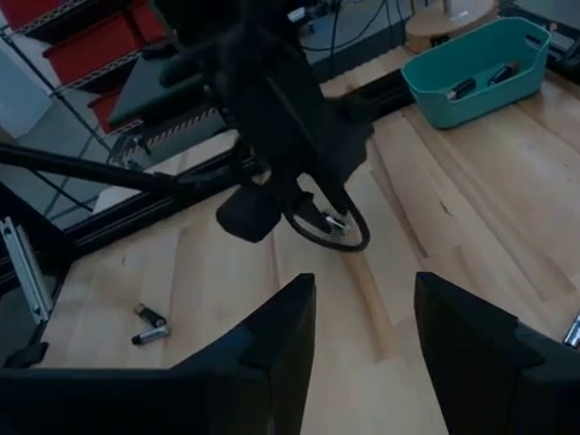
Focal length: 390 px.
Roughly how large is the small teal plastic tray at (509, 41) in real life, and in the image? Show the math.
Actual span ≈ 15.6 cm
Edges: (415, 100), (549, 41)
Span in the image = √((549 − 415)² + (100 − 41)²) = 146 px
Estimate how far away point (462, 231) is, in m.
0.36
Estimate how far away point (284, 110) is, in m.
0.26
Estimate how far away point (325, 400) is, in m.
0.30
